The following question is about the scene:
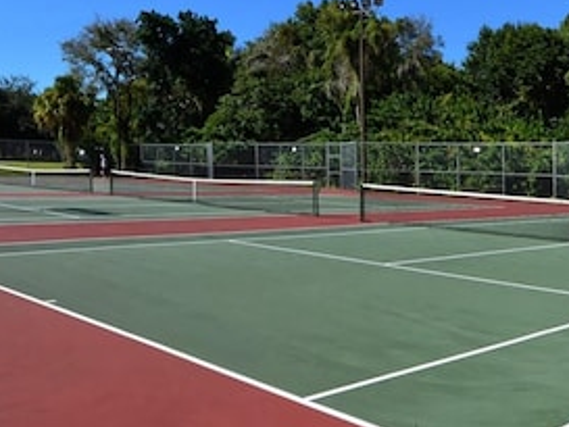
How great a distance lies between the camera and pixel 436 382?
644cm

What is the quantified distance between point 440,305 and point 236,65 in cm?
5747

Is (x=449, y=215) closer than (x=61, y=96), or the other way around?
(x=449, y=215)

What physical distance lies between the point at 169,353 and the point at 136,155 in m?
50.5

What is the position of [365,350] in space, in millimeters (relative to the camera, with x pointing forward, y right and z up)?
(7469, 781, -1291)

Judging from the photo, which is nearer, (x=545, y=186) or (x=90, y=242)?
(x=90, y=242)

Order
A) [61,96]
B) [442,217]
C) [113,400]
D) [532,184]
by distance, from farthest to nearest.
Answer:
1. [61,96]
2. [532,184]
3. [442,217]
4. [113,400]

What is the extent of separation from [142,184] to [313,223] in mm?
25070

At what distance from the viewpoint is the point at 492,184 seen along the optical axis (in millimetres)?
33991

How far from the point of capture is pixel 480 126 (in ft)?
125

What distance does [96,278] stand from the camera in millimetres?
11862

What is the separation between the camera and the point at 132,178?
5267 cm

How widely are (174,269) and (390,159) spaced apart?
2774cm

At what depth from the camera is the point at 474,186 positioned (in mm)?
34838

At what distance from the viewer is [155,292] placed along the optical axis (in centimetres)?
1062

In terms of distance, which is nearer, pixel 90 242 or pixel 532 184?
pixel 90 242

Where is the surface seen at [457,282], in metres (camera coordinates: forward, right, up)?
(11.56, 2.59, -1.01)

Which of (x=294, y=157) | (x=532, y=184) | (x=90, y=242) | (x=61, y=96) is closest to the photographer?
(x=90, y=242)

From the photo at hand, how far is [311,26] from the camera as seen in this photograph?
60444 mm

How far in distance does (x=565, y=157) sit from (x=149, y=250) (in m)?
21.3

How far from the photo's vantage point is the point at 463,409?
576 centimetres

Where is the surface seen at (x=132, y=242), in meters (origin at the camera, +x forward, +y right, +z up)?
(16.75, -3.24, -0.59)

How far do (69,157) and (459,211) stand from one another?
40858 millimetres
